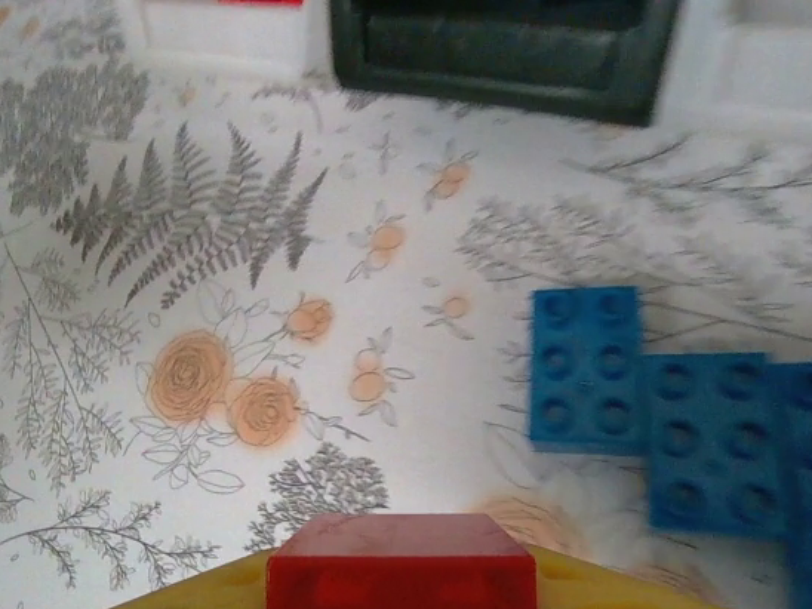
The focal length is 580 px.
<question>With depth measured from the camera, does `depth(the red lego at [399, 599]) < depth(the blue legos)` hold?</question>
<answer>yes</answer>
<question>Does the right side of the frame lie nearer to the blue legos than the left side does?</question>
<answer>yes</answer>
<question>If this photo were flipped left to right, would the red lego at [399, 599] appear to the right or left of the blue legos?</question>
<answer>right</answer>
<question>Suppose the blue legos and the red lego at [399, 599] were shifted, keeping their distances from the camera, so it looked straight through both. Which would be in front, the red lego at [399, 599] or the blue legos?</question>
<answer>the red lego</answer>
